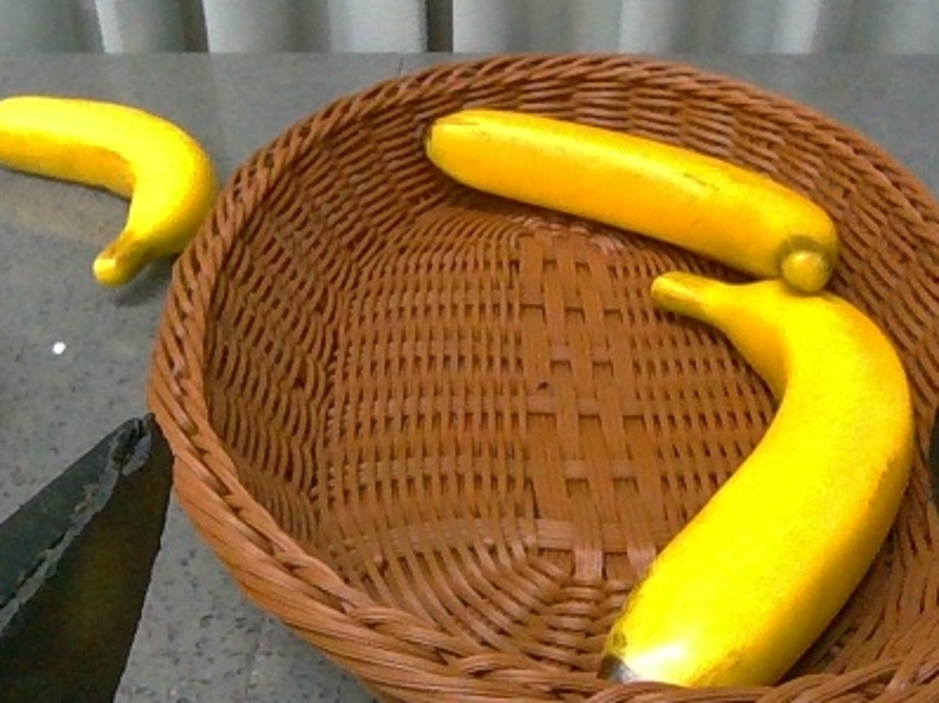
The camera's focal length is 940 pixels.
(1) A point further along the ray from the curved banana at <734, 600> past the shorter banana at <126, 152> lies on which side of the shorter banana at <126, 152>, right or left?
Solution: left
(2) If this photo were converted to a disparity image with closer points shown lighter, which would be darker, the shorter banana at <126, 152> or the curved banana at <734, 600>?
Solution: the shorter banana
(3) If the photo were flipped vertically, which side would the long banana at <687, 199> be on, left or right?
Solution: right
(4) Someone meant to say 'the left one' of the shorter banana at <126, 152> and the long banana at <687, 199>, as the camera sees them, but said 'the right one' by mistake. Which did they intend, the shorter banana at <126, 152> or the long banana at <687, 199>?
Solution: the shorter banana
